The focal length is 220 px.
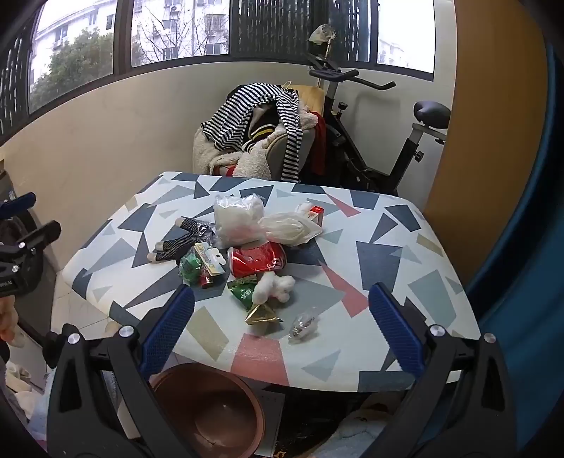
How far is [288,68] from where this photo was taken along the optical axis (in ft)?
4.012

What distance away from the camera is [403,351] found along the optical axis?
0.069 m

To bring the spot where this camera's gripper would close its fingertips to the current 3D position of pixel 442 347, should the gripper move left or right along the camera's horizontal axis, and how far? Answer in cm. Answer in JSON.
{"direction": "right", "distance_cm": 5.7}

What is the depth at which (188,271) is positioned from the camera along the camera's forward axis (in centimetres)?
36.2

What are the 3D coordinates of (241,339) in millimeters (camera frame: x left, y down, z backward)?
(61, 172, -292)

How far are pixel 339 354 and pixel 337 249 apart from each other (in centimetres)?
23.2

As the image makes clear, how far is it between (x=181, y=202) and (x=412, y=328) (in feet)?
2.160

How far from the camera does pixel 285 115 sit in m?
0.852

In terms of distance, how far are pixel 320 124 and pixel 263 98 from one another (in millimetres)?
300

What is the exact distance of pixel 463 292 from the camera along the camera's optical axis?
0.334m

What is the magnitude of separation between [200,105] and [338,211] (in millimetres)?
1030

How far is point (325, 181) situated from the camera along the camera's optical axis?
120.9 centimetres

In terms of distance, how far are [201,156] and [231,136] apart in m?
0.208

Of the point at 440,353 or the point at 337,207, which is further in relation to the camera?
the point at 337,207

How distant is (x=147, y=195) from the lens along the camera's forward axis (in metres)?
0.636

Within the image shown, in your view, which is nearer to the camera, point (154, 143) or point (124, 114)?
point (124, 114)

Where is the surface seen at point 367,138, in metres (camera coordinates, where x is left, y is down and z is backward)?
(-0.565, -0.583, -1.292)

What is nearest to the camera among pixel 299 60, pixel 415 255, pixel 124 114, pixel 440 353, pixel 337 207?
pixel 440 353

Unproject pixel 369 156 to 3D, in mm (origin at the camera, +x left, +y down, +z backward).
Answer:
(-584, -462, -1325)

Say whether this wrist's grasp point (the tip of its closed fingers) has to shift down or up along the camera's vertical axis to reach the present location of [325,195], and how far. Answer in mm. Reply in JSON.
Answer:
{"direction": "up", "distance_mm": 131}

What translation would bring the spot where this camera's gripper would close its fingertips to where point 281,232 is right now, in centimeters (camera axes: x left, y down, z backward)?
(0.3, -2.6, -22.0)

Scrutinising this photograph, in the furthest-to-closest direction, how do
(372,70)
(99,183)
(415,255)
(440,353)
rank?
(372,70)
(99,183)
(415,255)
(440,353)

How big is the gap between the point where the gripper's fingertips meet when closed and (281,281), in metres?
0.213

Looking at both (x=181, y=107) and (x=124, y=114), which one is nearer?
(x=124, y=114)

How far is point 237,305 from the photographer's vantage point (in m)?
0.343

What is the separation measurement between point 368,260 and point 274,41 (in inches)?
65.56

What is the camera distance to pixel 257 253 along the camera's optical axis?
0.382 m
